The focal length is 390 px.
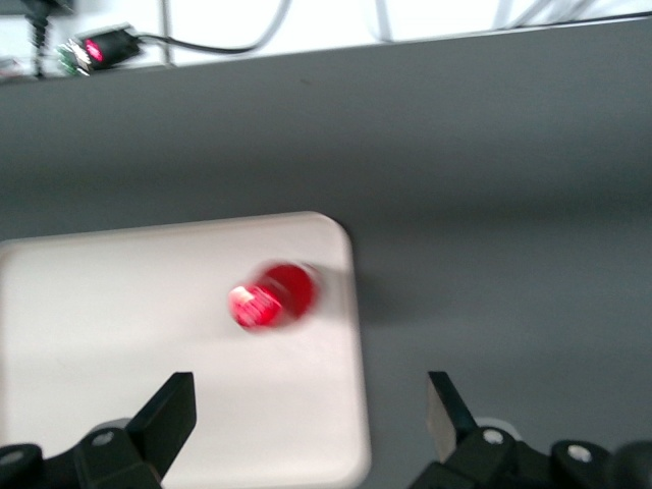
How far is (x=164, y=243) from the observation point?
16.00 inches

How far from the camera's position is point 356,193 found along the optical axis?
40.1 cm

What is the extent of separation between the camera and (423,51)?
0.41 metres

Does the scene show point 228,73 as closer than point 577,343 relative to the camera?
No

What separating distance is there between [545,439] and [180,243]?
412 mm

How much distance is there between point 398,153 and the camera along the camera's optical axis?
0.40 metres

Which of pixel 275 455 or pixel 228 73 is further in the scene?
pixel 228 73

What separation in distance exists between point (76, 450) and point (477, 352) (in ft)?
1.19

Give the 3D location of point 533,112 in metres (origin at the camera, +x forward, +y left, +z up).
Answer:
(0.399, -0.208, 0.136)

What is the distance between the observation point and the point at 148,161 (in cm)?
41.2

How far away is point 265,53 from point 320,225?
7.79 inches

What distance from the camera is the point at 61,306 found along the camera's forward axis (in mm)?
407

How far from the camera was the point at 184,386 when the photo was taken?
5.08 inches

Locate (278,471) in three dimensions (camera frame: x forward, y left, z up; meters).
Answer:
(0.387, 0.052, -0.225)

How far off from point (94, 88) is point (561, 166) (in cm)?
49.8

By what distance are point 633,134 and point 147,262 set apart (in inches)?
20.22

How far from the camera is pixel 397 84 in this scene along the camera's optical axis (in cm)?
40.6

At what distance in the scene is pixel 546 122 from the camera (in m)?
0.40

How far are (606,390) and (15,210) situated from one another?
2.074ft

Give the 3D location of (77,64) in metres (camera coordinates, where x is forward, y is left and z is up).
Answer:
(0.424, 0.276, 0.197)
